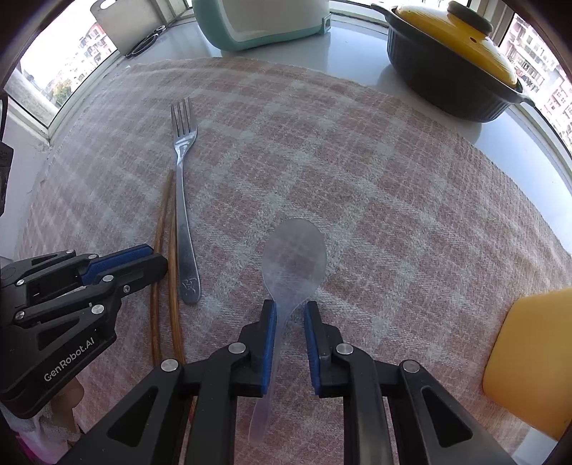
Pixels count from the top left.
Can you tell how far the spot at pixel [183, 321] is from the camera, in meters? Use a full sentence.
The spot at pixel [183, 321] has a depth from the camera of 0.131 meters.
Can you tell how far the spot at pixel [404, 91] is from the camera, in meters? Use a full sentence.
The spot at pixel [404, 91] has a depth from the camera of 0.155 meters.
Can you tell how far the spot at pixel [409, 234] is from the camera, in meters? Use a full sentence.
The spot at pixel [409, 234] has a depth from the camera of 0.128 meters.
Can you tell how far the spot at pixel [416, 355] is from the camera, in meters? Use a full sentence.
The spot at pixel [416, 355] has a depth from the camera of 0.113 meters.
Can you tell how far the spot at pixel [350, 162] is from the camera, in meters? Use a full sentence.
The spot at pixel [350, 162] has a depth from the camera of 0.141 meters.
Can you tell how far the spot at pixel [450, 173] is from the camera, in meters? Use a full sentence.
The spot at pixel [450, 173] has a depth from the camera of 0.133 meters.
